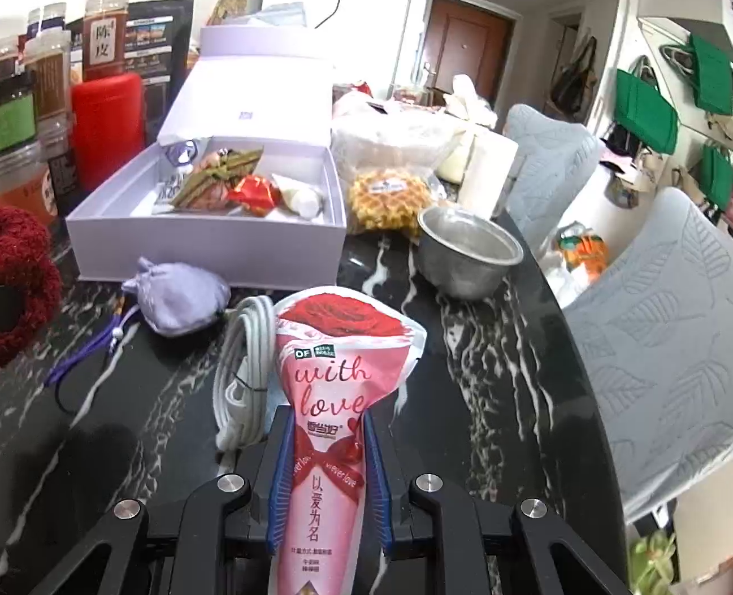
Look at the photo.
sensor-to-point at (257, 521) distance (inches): 2.5
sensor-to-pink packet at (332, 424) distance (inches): 4.5
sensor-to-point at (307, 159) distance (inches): 15.9
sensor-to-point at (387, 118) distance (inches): 15.7
